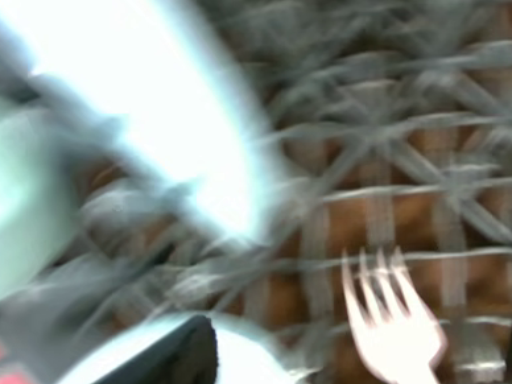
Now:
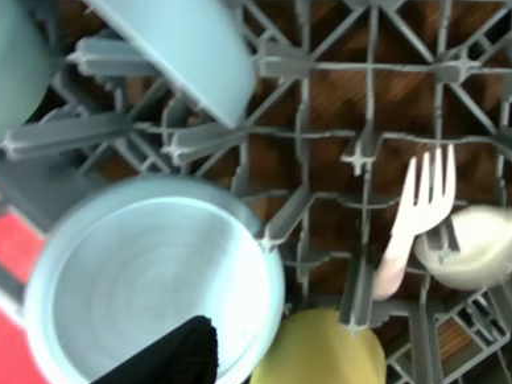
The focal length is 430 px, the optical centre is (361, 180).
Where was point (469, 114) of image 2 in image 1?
[485, 223]
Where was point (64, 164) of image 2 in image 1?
[77, 314]
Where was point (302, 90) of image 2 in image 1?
[318, 218]
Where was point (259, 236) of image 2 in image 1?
[283, 367]
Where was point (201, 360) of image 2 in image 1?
on the gripper
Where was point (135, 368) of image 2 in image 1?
on the gripper
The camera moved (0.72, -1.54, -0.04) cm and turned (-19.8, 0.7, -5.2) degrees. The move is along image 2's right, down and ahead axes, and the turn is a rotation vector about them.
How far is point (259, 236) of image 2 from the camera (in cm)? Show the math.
Match in image 1: (283, 367)
Lens distortion: small
With the camera's turn undone = (283, 367) rotated by (19.8, -0.7, 5.2) degrees = (275, 201)
Shift in y = 201 - 236 = -35 px
Pixels from centre = 201 - 180 = 21 px
Depth = (focal length * move down - pixels from centre * move ahead) / shift = (430 * (-1.54) - 21 * (-0.04)) / (-35) = (-662.2 - (-0.84)) / (-35) = -661.36 / (-35) = 18.9 cm
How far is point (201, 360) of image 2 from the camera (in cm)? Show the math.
Match in image 1: it moves with the camera, so can't triangulate
Depth: about 8.6 cm
